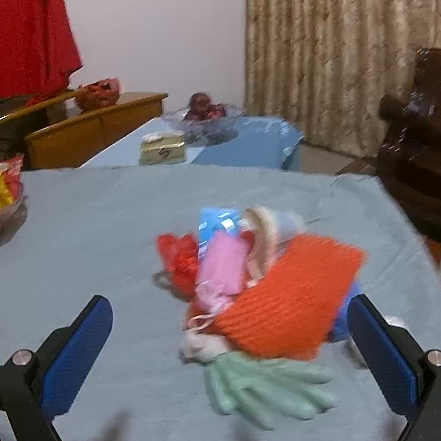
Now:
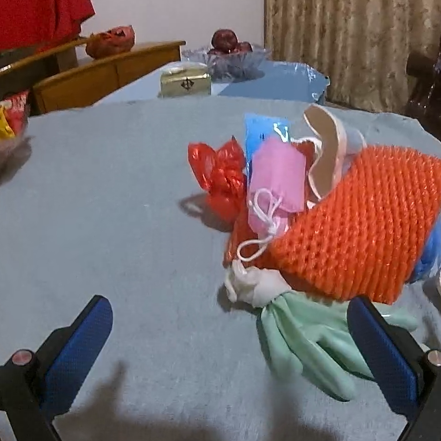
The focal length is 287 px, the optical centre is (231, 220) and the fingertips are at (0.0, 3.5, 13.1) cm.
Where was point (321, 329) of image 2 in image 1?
[249, 380]
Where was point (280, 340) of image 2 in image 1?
[219, 386]
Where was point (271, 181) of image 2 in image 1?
[214, 272]
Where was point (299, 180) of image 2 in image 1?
[238, 268]
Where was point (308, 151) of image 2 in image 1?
[250, 239]
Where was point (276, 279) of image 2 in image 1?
[219, 343]
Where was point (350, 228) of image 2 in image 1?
[273, 307]
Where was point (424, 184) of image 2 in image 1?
[335, 271]
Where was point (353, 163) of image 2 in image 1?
[285, 249]
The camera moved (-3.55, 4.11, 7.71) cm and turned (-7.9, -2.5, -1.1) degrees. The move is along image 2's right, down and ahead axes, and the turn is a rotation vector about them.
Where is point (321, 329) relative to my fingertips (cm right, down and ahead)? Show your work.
Match in image 1: (249, 380)
Lens distortion: too large to triangulate
Depth ≈ 17.0 cm
Right of the camera ≈ 5.9 cm
Down from the camera ≈ 7.1 cm
Offset = (right, down, depth) − fingertips = (5.9, 7.1, 17.0) − (0.0, 3.5, 13.1) = (5.9, 3.6, 3.9) cm
Would the fingertips close on that exact spot? no
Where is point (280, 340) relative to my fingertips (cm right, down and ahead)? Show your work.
Match in image 1: (219, 386)
Lens distortion: too large to triangulate
Depth ≈ 17.8 cm
Right of the camera ≈ 3.3 cm
Down from the camera ≈ 8.1 cm
Offset = (right, down, depth) − fingertips = (3.3, 8.1, 17.8) − (0.0, 3.5, 13.1) = (3.3, 4.6, 4.7) cm
Would the fingertips close on that exact spot? no
